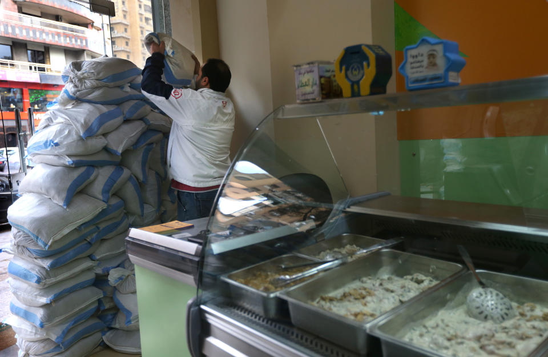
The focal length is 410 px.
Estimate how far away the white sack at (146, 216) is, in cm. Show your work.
Opposite edges: (128, 215), (158, 215)
Physical size: about 20.8 cm
Size in the image = 158 - 128 = 30 px
Depth = focal length * physical size / size in the image = 410 * 20.8 / 30 = 284.3 cm
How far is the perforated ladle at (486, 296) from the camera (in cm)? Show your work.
Opposite edges: (457, 246), (514, 313)
Physical size: about 19.9 cm
Size in the image = sqrt((514 - 457)^2 + (313 - 246)^2) = 88 px
Depth = focal length * physical size / size in the image = 410 * 19.9 / 88 = 92.7 cm
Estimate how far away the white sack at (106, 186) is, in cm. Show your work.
Opposite edges: (119, 165), (95, 198)
Physical size: about 25.2 cm
Size in the image = sqrt((119 - 95)^2 + (198 - 165)^2) = 41 px
Depth = focal length * physical size / size in the image = 410 * 25.2 / 41 = 252.0 cm
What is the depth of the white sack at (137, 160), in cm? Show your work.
Opposite edges: (142, 146), (142, 182)
Physical size: about 24.4 cm
Size in the image = 182 - 146 = 36 px
Depth = focal length * physical size / size in the image = 410 * 24.4 / 36 = 277.9 cm
